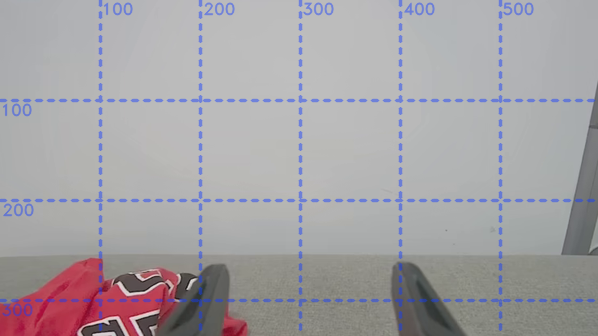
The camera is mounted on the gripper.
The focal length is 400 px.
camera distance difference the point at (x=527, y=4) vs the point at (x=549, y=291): 0.141 meters
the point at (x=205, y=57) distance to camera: 0.573 meters
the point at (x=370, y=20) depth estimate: 0.530 meters
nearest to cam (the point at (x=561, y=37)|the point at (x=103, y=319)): the point at (x=103, y=319)
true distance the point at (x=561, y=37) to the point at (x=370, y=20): 0.234 meters
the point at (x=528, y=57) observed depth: 0.515 meters
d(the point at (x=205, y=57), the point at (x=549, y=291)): 0.497 meters
